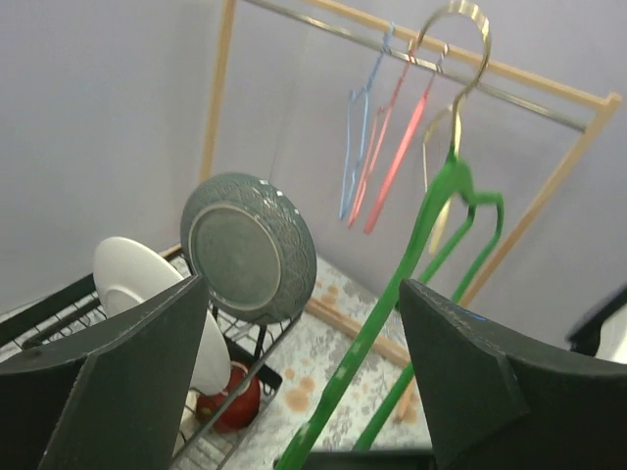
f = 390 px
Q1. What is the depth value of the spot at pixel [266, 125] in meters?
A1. The spot at pixel [266, 125] sits about 0.997 m away.

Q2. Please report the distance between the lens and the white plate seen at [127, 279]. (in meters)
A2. The camera is 0.361 m from the white plate seen at [127, 279].

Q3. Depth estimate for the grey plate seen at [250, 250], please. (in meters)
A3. Roughly 0.478 m.

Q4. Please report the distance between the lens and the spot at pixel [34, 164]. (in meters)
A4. About 0.614 m.

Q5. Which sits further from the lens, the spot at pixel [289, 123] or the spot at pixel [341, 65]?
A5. I think the spot at pixel [289, 123].

